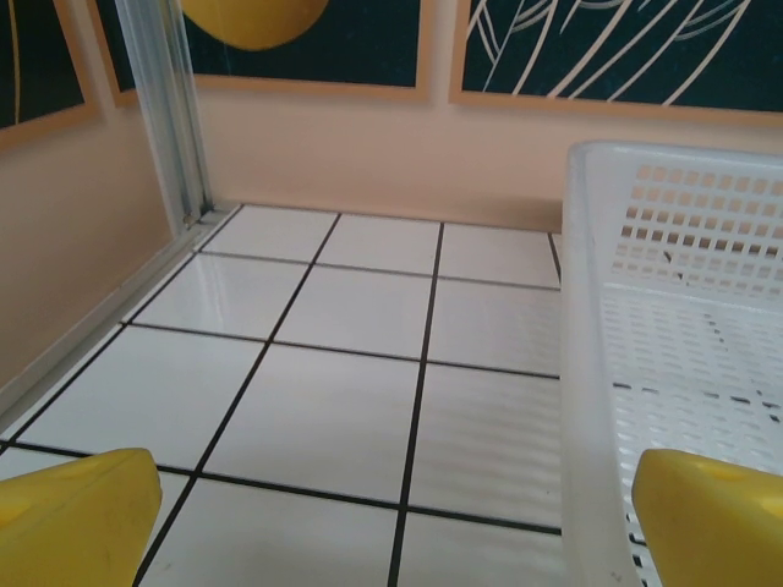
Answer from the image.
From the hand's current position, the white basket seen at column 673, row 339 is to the right.
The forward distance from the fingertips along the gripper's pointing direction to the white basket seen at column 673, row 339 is 0.21 metres.
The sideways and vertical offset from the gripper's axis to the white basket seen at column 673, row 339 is 0.19 metres right and 0.10 metres down.
